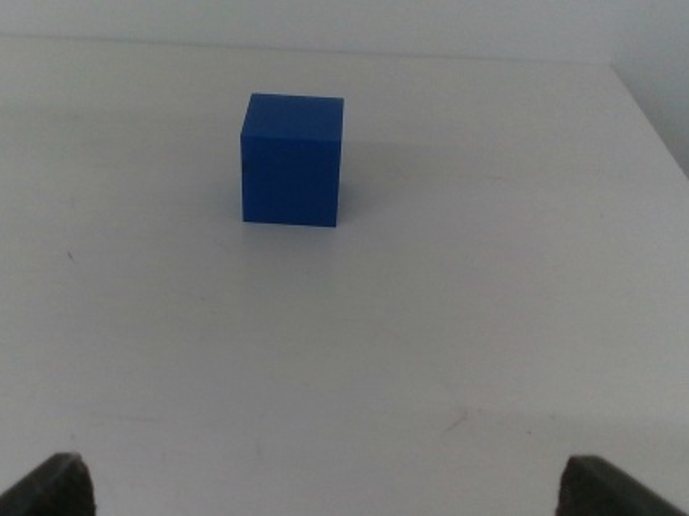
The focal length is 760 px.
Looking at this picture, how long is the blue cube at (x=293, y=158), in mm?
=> 71 mm.
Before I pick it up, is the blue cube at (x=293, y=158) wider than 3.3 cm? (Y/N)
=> Y.
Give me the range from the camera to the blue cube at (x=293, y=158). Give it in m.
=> 0.386 m.
